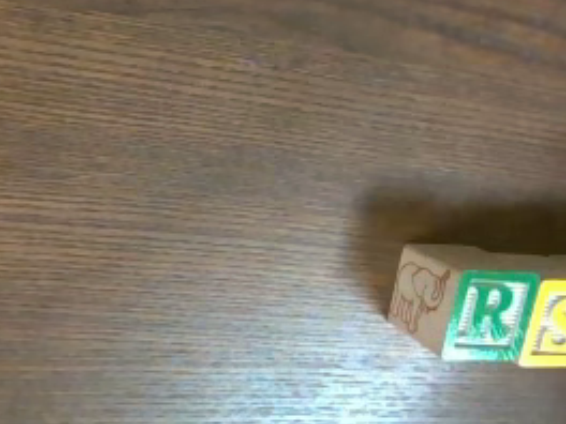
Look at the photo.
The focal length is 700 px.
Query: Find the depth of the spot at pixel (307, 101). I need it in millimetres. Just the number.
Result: 227
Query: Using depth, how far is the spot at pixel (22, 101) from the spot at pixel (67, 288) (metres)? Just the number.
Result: 0.058
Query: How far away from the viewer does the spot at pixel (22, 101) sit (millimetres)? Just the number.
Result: 190
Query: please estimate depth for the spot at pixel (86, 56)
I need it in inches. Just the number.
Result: 7.7
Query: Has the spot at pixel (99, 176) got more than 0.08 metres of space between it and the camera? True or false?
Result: True
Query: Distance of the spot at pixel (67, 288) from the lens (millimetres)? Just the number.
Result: 206
